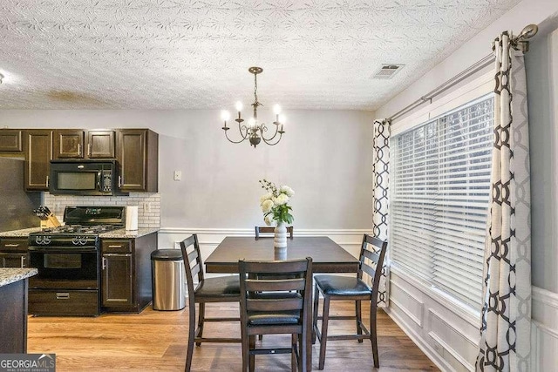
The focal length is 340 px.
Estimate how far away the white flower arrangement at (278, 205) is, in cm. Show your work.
Edges: (269, 180), (269, 225)
Actual span ≈ 36.0 cm
Span in pixels = 225 − 180 = 45 px
Distance = focal length × actual span / span in pixels = 340 × 36.0 / 45 = 272.0 cm
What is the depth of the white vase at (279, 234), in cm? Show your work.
Edges: (280, 222), (280, 249)
Actual span ≈ 22.2 cm
Span in pixels = 249 − 222 = 27 px
Distance = focal length × actual span / span in pixels = 340 × 22.2 / 27 = 279.6 cm
